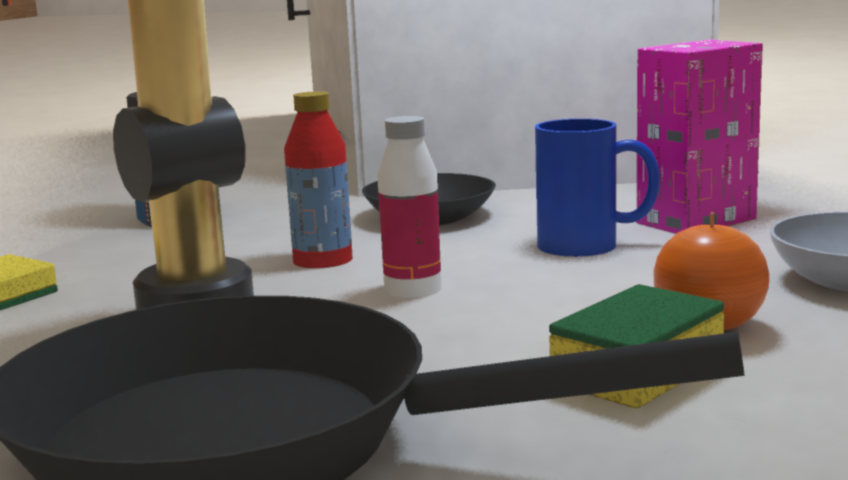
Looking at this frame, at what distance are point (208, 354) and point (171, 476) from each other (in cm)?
21.3

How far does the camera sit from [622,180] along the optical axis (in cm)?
119.2

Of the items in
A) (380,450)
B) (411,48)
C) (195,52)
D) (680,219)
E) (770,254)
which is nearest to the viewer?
(380,450)

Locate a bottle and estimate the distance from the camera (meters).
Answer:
(409,211), 0.829 meters

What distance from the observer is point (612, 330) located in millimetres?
648

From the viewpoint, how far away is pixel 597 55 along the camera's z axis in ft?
3.79

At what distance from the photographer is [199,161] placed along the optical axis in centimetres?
77.4

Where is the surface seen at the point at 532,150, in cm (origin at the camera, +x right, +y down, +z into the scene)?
(11.7, -9.7, 118.0)

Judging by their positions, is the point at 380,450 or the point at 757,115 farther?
the point at 757,115

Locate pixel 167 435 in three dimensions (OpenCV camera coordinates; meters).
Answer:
(-0.145, 0.110, 0.617)

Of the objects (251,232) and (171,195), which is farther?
(251,232)

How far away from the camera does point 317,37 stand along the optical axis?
1.69 meters

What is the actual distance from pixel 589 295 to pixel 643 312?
0.16m

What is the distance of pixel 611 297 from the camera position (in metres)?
0.71

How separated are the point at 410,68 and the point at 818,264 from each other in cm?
51.1

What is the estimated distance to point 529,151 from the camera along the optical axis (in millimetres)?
1180

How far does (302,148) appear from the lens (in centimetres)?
91.0

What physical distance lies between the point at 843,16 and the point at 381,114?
92.91 inches

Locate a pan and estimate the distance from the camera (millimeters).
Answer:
[276,388], 676 millimeters
